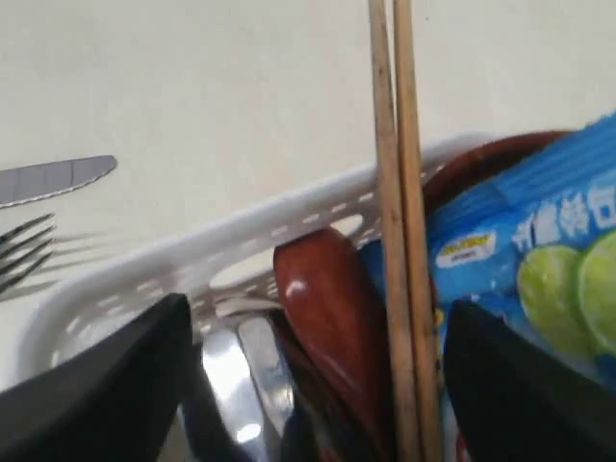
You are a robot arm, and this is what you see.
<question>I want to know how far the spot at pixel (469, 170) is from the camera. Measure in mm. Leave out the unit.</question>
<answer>144</answer>
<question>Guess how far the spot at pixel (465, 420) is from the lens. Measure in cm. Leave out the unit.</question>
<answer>10.7</answer>
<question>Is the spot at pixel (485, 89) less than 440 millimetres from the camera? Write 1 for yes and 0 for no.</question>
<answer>1</answer>
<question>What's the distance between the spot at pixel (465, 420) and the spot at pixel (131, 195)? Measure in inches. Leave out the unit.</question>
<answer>6.6</answer>
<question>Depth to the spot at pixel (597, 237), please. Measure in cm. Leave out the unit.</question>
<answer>9.5</answer>
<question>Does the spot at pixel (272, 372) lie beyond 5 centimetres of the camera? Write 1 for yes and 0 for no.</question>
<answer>1</answer>
